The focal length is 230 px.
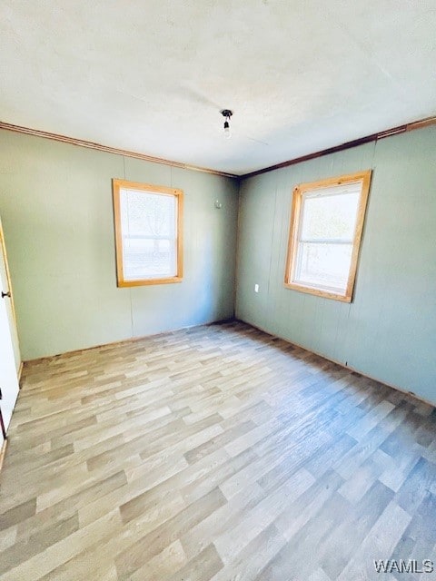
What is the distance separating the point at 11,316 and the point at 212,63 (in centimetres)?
285

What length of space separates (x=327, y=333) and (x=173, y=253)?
2.47 metres

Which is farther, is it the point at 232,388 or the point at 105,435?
the point at 232,388

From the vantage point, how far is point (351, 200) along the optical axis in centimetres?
273

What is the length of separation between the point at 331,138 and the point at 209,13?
188 cm

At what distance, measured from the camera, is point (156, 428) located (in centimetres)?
185

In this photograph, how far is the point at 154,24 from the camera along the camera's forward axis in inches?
46.5

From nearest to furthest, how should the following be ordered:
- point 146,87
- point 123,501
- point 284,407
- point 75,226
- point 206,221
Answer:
point 123,501 < point 146,87 < point 284,407 < point 75,226 < point 206,221

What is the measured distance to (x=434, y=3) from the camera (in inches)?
40.9

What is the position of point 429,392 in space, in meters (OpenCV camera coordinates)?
(2.00, 0.97, 2.20)

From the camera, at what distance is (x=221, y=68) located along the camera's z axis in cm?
148

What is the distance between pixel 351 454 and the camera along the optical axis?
5.44ft

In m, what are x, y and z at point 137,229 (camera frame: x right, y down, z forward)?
(-1.13, -0.86, 3.27)

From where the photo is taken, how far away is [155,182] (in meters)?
3.27

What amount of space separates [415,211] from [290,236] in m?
1.41

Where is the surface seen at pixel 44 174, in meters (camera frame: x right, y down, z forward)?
(-1.93, -1.29, 2.58)

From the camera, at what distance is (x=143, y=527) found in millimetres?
1199

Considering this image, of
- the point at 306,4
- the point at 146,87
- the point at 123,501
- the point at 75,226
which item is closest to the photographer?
the point at 306,4

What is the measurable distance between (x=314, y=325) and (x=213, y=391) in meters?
1.66

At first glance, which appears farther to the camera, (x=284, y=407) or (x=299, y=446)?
(x=284, y=407)

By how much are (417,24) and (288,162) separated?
84.2 inches

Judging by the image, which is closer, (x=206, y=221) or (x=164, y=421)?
(x=164, y=421)

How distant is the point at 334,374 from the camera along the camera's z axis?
2674mm
